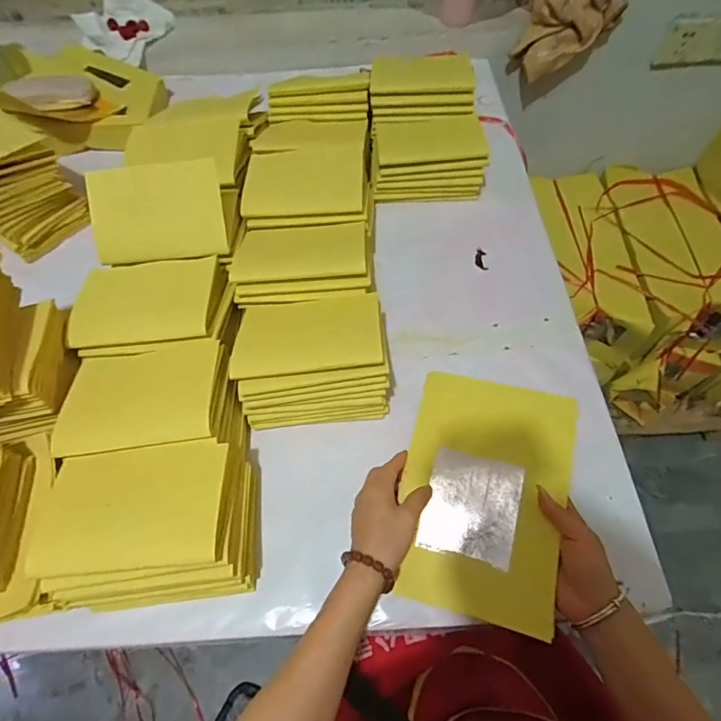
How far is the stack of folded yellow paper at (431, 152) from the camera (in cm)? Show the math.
Edge pixels: (373, 157), (489, 157)
Actual size ≈ 17.9 cm
Apparent size = 489 − 373 = 116 px
Focal length ≈ 460 px
Depth = focal length × actual size / apparent size = 460 × 17.9 / 116 = 71.0 cm
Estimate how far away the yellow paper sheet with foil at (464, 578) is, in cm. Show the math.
Edge pixels: (496, 382), (469, 616)
Actual size ≈ 23.7 cm
Apparent size = √((496 − 469)² + (616 − 382)²) = 236 px
Depth = focal length × actual size / apparent size = 460 × 23.7 / 236 = 46.2 cm
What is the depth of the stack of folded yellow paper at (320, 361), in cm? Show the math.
Edge pixels: (229, 361), (390, 361)
Actual size ≈ 18.6 cm
Apparent size = 390 − 229 = 161 px
Depth = focal length × actual size / apparent size = 460 × 18.6 / 161 = 53.1 cm
